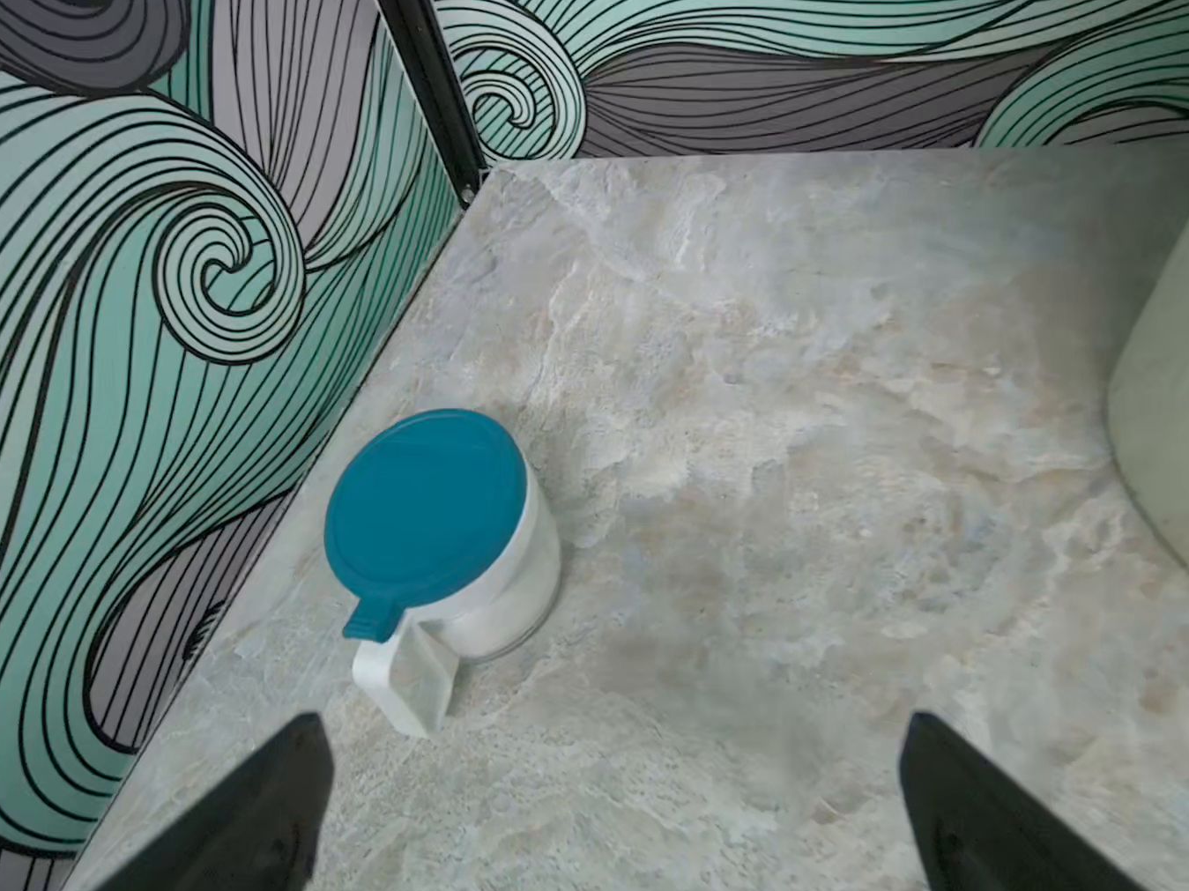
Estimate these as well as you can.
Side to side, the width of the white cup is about 4.1 inches.
